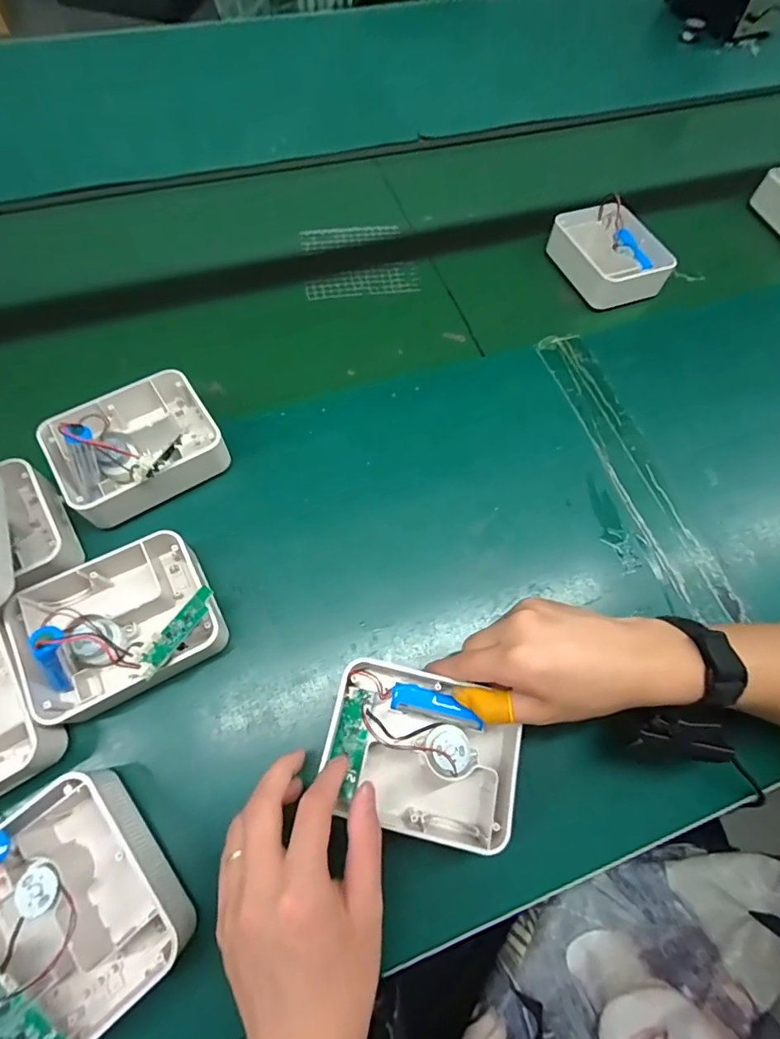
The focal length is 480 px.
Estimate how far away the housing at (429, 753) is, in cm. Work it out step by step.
Opposite edges: (327, 733), (516, 782)
Actual size ≈ 13.8 cm
Apparent size = sqrt((516 - 327)^2 + (782 - 733)^2) = 195 px
Depth = focal length * actual size / apparent size = 480 * 13.8 / 195 = 34.0 cm
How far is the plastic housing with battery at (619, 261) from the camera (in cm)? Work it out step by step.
Opposite edges: (572, 211), (644, 300)
Actual size ≈ 14.0 cm
Apparent size = sqrt((644 - 572)^2 + (300 - 211)^2) = 114 px
Depth = focal length * actual size / apparent size = 480 * 14.0 / 114 = 58.9 cm
